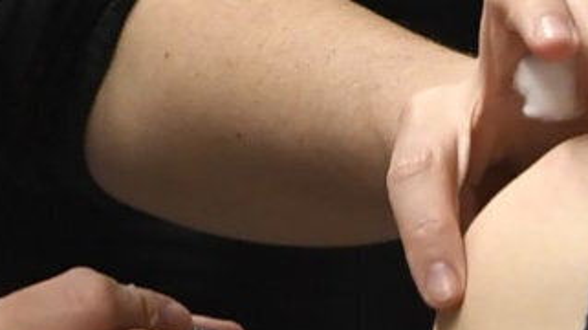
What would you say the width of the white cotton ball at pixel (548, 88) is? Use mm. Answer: around 20 millimetres
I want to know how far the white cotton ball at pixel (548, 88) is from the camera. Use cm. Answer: around 74.3 centimetres
